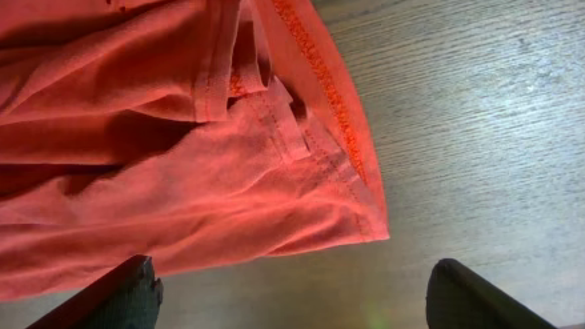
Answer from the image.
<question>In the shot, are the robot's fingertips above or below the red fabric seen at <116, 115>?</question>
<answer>below</answer>
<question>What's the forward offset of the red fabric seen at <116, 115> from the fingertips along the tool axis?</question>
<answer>roughly 11.8 cm</answer>
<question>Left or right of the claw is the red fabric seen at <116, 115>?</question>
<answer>left</answer>
